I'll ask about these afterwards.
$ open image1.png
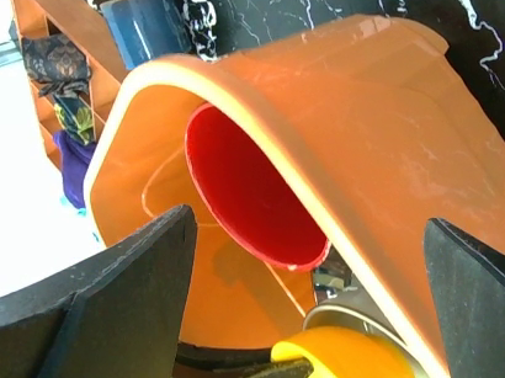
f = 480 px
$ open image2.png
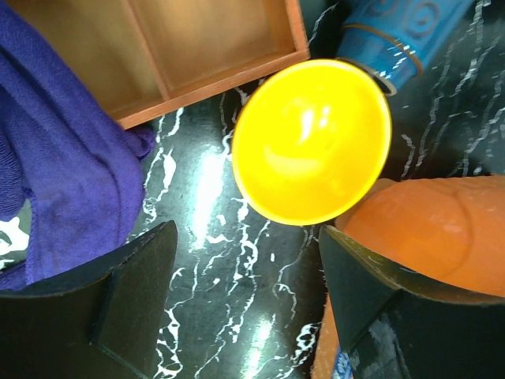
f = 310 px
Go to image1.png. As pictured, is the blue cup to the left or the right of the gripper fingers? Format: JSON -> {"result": "left"}
